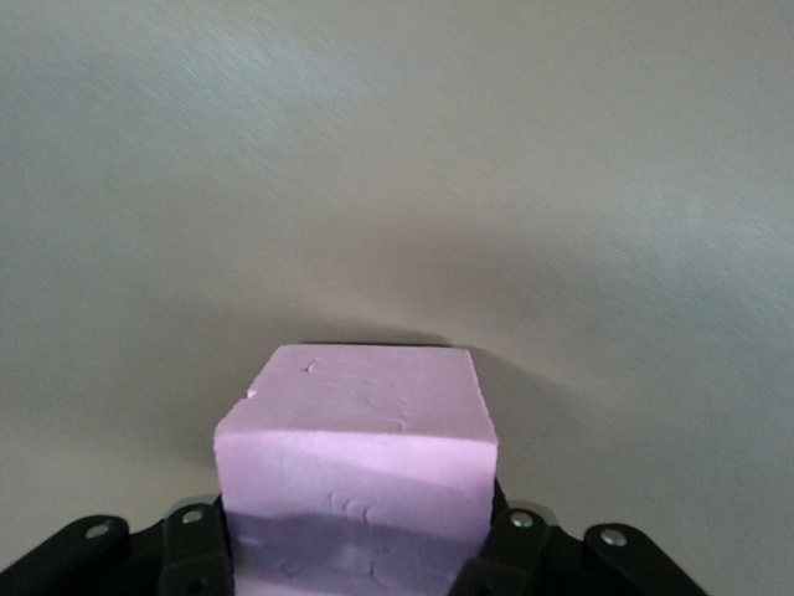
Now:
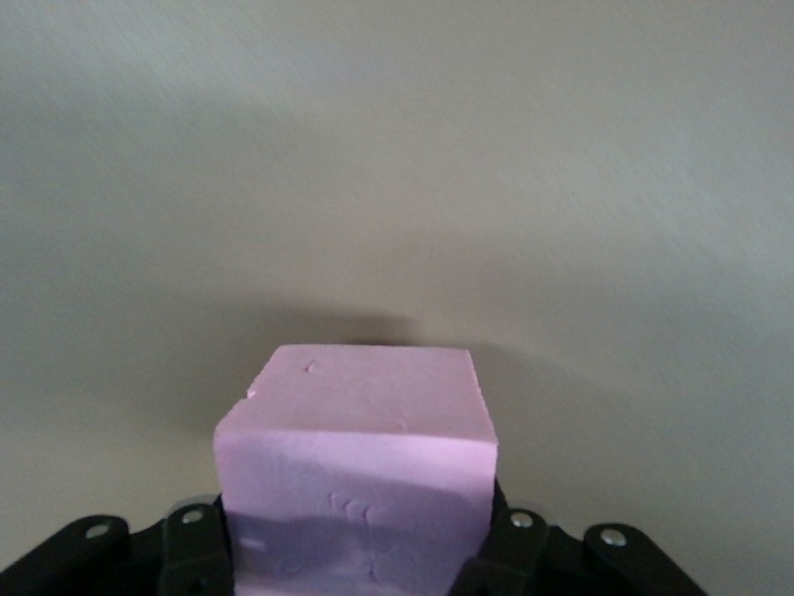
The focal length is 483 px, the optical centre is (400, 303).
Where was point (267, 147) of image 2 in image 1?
[599, 485]
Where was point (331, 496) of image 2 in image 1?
moved
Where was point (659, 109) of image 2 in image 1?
out of view
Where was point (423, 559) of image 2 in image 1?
moved
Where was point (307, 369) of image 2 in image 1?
moved
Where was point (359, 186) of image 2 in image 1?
[683, 523]
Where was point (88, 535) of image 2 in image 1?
on the gripper
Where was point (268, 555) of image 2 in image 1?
moved
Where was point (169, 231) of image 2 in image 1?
hidden
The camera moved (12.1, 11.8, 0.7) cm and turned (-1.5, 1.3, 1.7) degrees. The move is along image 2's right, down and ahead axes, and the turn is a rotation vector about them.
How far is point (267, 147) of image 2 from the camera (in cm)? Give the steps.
Same point in image 1: (599, 485)
Lens distortion: small
Without the rotation = (599, 485) rotated by (1.5, -1.3, -1.7) degrees = (590, 463)
Disparity in x = 590 - 267 = 323 px
Pixels from centre = 590 - 400 = 190 px
Depth = (focal length × move right - pixels from centre × move ahead) / disparity = (483 × 12.1 - 190 × 0.7) / 323 = (5844.3 - 133) / 323 = 5711.3 / 323 = 17.7 cm
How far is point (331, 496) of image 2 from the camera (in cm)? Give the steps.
Same point in image 1: it moved, so can't triangulate
Depth ≈ 10.7 cm
